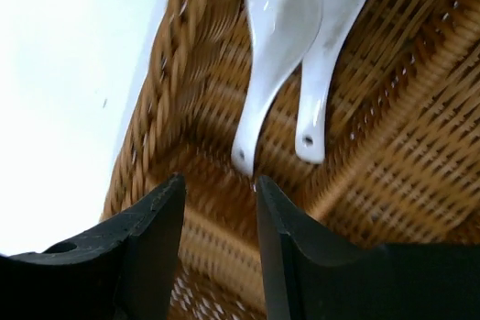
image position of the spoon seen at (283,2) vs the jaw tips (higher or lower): higher
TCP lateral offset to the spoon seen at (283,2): 29mm right
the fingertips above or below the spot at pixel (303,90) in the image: below
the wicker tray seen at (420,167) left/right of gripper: right
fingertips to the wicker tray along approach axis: 35mm
